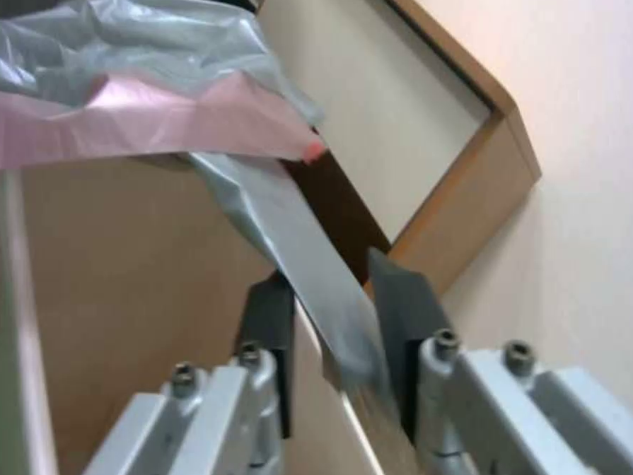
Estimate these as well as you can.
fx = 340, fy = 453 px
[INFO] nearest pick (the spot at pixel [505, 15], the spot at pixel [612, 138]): The spot at pixel [612, 138]
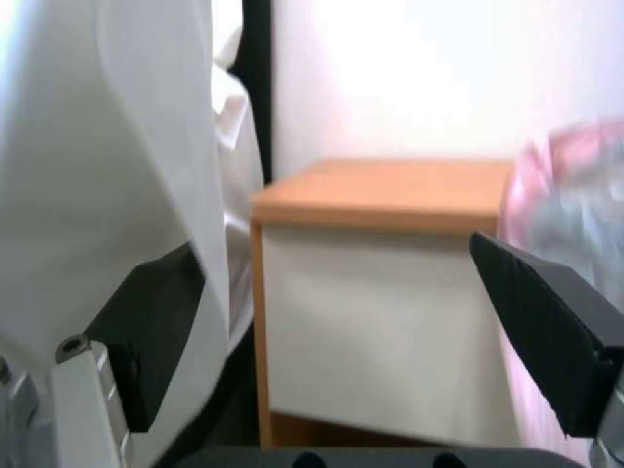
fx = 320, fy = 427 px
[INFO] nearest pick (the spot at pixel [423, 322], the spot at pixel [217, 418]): The spot at pixel [423, 322]
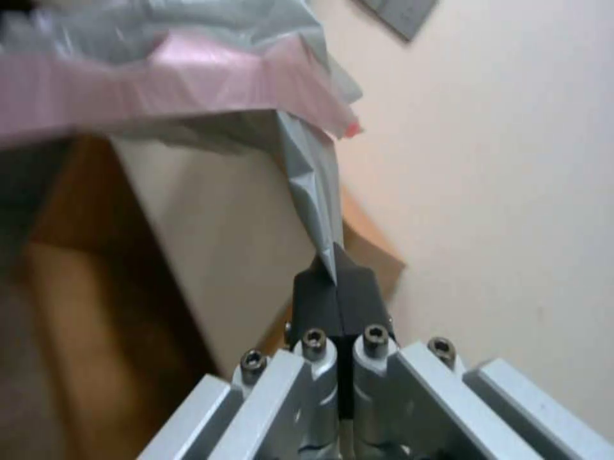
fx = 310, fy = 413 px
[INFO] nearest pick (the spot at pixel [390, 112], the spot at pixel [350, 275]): The spot at pixel [350, 275]
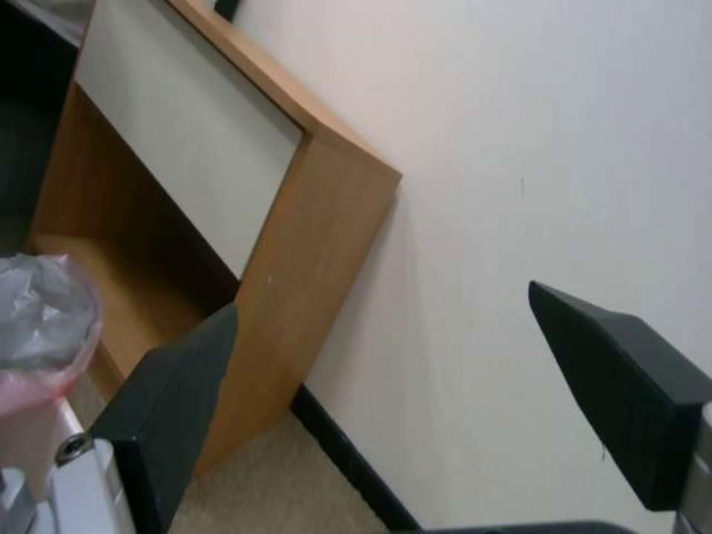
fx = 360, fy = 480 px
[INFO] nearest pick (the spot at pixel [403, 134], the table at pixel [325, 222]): The table at pixel [325, 222]
